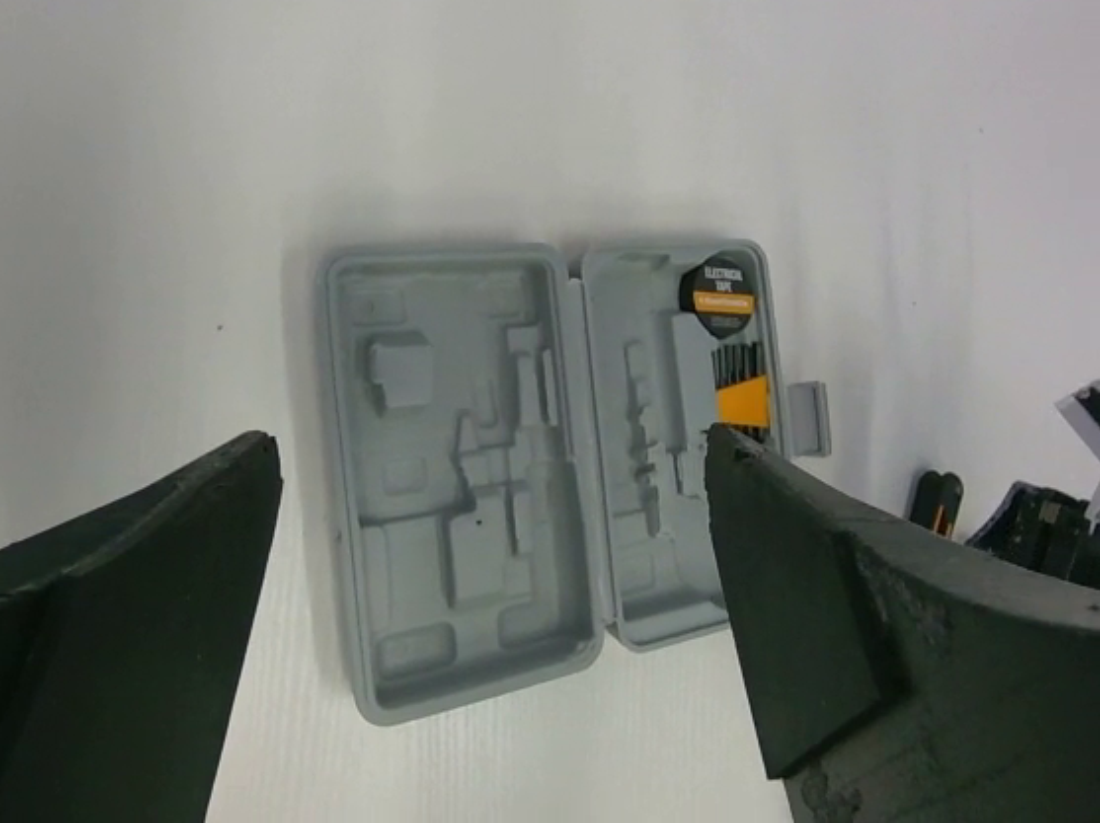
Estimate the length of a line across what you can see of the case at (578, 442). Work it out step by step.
True span ~ 18.8 cm
Endpoints: (566, 262), (594, 656)
Span in the image = sqrt((594 - 566)**2 + (656 - 262)**2) = 395 px
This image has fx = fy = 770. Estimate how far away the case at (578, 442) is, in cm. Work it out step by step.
Depth = focal length * true span / span in the image = 770 * 18.8 / 395 = 36.6 cm
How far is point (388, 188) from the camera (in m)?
0.358
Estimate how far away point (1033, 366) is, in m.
0.553
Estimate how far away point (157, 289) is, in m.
0.313
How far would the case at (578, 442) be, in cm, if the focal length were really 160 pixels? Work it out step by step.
Depth = focal length * true span / span in the image = 160 * 18.8 / 395 = 7.6 cm
